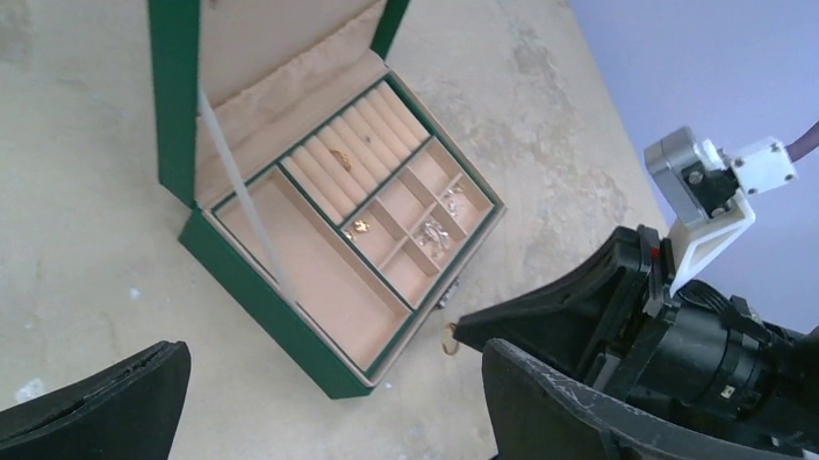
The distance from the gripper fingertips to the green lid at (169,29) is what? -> It measures 160 millimetres.
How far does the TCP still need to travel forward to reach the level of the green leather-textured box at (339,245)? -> 181 millimetres or so.
